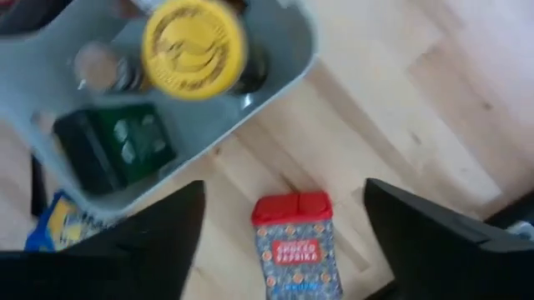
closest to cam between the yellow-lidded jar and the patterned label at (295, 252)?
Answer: The yellow-lidded jar.
